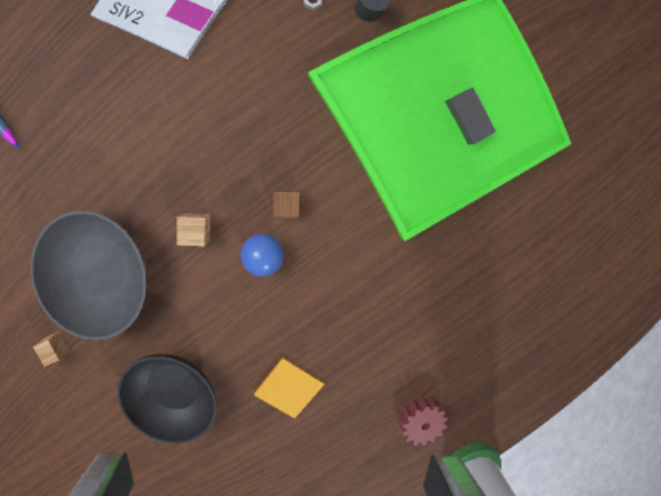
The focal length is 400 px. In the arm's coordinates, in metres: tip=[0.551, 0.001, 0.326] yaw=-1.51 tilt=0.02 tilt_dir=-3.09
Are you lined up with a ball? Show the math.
Ball: pixel (263, 255)
Spot straight below the gripper: (281, 232)
Gap right in the image: about -0.016 m
Gap up in the image: about -0.015 m
Image right, in the arm's axes = (cos(yaw), sin(yaw)) = (cos(-1.51), sin(-1.51)) = (0.061, -0.998)
Image up, in the arm's axes = (-sin(yaw), cos(yaw)) = (0.998, 0.061)
Move = gap right * image right + gap up * image up = -0.016 * (0.061, -0.998) + (-0.015) * (0.998, 0.061) = (-0.016, 0.015) m
Target = tip + move = (0.551, 0.001) + (-0.016, 0.015) = (0.535, 0.016) m
Distance to move = sqrt((-0.016)^2 + 0.015^2) = 0.022 m
Lined up (within 0.02 m)? 0.022 >= 0.02, so no
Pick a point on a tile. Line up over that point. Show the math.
Tile: pixel (289, 387)
Spot straight below the gripper: (281, 232)
Gap right in the image: about 0.012 m
Gap up in the image: about -0.170 m
Image right, in the arm's axes = (cos(yaw), sin(yaw)) = (cos(-1.51), sin(-1.51)) = (0.061, -0.998)
Image up, in the arm's axes = (-sin(yaw), cos(yaw)) = (0.998, 0.061)
Move = gap right * image right + gap up * image up = 0.012 * (0.061, -0.998) + (-0.170) * (0.998, 0.061) = (-0.169, -0.022) m
Target = tip + move = (0.551, 0.001) + (-0.169, -0.022) = (0.382, -0.021) m
Distance to move = sqrt((-0.169)^2 + (-0.022)^2) = 0.170 m
Lined up already (within 0.02 m)? 0.170 >= 0.02, so no
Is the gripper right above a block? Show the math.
Block: pixel (192, 229)
Spot straight below the gripper: (281, 232)
Gap right in the image: about -0.082 m
Gap up in the image: about 0.007 m
Image right, in the arm's axes = (cos(yaw), sin(yaw)) = (cos(-1.51), sin(-1.51)) = (0.061, -0.998)
Image up, in the arm's axes = (-sin(yaw), cos(yaw)) = (0.998, 0.061)
Move = gap right * image right + gap up * image up = -0.082 * (0.061, -0.998) + 0.007 * (0.998, 0.061) = (0.002, 0.082) m
Target = tip + move = (0.551, 0.001) + (0.002, 0.082) = (0.553, 0.083) m
Distance to move = sqrt(0.002^2 + 0.082^2) = 0.082 m
Lined up (within 0.02 m)? 0.082 >= 0.02, so no
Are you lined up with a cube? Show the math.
Cube: pixel (286, 203)
Spot straight below the gripper: (281, 232)
Gap right in the image: about 0.004 m
Gap up in the image: about 0.031 m
Image right, in the arm's axes = (cos(yaw), sin(yaw)) = (cos(-1.51), sin(-1.51)) = (0.061, -0.998)
Image up, in the arm's axes = (-sin(yaw), cos(yaw)) = (0.998, 0.061)
Move = gap right * image right + gap up * image up = 0.004 * (0.061, -0.998) + 0.031 * (0.998, 0.061) = (0.031, -0.002) m
Target = tip + move = (0.551, 0.001) + (0.031, -0.002) = (0.582, -0.001) m
Distance to move = sqrt(0.031^2 + (-0.002)^2) = 0.031 m
Lined up (within 0.02 m)? 0.031 >= 0.02, so no
